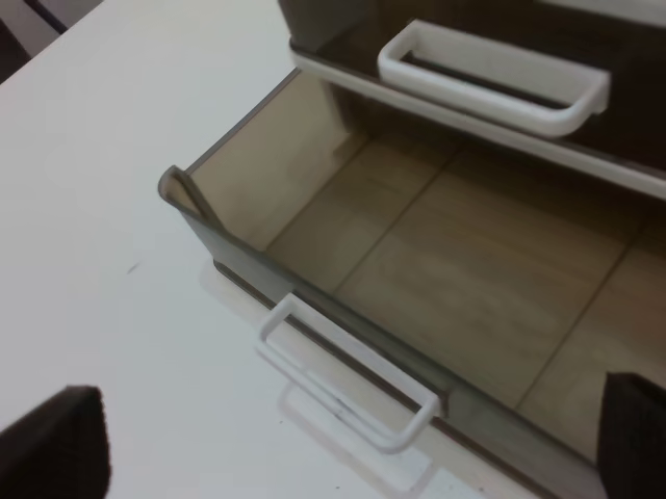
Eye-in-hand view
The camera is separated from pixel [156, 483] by 34.9 centimetres.
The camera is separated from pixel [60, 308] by 43.1 centimetres.
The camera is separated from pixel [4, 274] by 45.7 centimetres.
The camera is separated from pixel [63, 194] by 49.4 centimetres.
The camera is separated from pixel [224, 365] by 38.2 centimetres.
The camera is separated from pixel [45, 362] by 40.9 centimetres.
